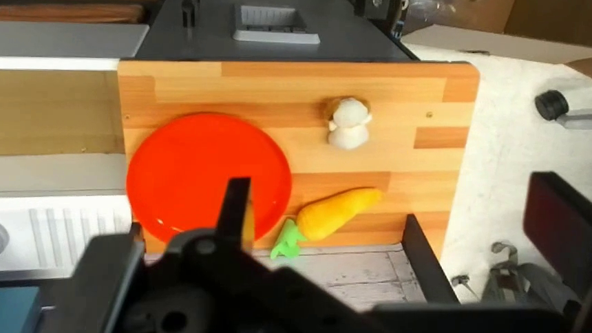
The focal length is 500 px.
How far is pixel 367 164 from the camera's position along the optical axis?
0.596 meters

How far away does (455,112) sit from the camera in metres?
0.588

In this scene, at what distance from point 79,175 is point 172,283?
21.90 inches

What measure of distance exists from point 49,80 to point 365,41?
1.285 ft

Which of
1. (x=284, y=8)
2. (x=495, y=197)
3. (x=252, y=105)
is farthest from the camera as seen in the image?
(x=495, y=197)

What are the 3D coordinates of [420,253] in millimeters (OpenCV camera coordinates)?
(155, 108, 633)

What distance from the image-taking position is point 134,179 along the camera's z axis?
0.563m

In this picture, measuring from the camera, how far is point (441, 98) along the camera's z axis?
1.885 feet

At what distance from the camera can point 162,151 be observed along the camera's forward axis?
0.557 metres

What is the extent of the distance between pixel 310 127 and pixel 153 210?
202mm

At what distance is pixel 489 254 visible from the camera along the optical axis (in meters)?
1.640

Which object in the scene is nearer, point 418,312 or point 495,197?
point 418,312

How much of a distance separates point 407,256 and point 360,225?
0.077 metres

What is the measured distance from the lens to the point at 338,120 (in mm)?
555

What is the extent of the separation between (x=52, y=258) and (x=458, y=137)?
51.2cm

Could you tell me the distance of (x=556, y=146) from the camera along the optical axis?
1.459 metres

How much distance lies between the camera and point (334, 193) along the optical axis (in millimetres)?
616

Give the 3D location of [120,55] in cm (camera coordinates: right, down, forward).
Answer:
(-19.2, -12.2, 55.2)

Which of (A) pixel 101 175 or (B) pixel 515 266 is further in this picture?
(B) pixel 515 266

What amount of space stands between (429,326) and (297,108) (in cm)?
47.0

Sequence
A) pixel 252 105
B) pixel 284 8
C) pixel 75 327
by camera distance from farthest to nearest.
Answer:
pixel 284 8, pixel 252 105, pixel 75 327

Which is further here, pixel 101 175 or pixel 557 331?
pixel 101 175

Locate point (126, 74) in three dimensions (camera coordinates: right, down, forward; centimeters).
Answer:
(-17.4, -9.5, 51.9)
